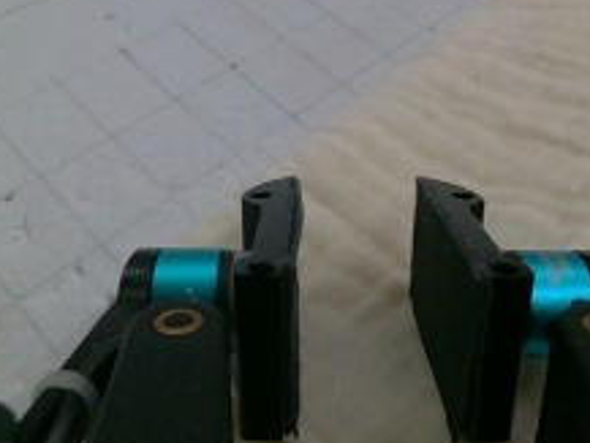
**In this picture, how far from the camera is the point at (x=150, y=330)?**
Maybe 68 millimetres.

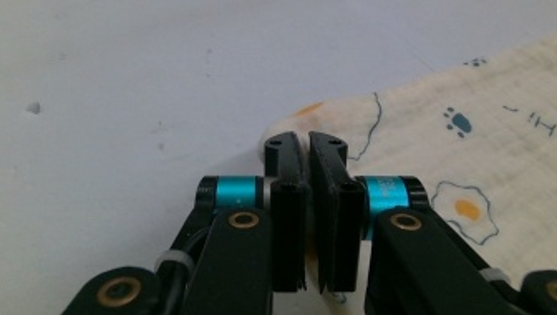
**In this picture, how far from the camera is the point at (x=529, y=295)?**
Maybe 57 millimetres.

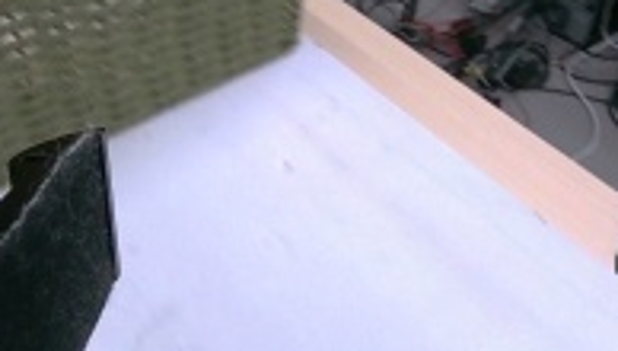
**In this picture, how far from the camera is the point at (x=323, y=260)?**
Maybe 369 millimetres.

